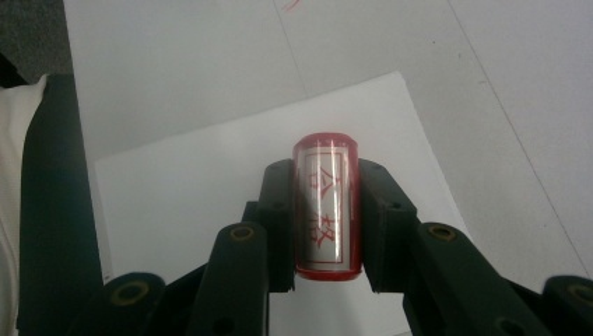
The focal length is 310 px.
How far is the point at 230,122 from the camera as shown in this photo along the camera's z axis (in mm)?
144

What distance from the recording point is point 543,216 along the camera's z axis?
136 millimetres

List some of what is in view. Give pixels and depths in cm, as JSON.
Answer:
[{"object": "red stamp", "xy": [326, 210], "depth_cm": 8.7}]

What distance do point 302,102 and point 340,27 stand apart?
0.161 ft

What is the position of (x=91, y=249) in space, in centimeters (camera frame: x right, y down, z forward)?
(-10.6, 4.3, 15.6)

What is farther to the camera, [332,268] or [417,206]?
[417,206]

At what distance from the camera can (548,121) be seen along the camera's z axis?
14.8cm

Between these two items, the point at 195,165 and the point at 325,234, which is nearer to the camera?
the point at 325,234

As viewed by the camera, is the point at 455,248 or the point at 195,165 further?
the point at 195,165

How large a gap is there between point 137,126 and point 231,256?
0.354 ft

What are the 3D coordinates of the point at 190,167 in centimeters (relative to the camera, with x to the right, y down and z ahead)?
(-4.8, 0.0, 13.8)

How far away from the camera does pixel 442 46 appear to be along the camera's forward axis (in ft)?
0.518

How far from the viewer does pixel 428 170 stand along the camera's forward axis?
5.47 inches

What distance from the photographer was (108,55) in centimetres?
15.2

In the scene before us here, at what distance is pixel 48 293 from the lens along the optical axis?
0.159 metres

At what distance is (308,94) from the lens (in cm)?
15.0

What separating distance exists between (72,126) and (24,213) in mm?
56

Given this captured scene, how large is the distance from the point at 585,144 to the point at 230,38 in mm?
182
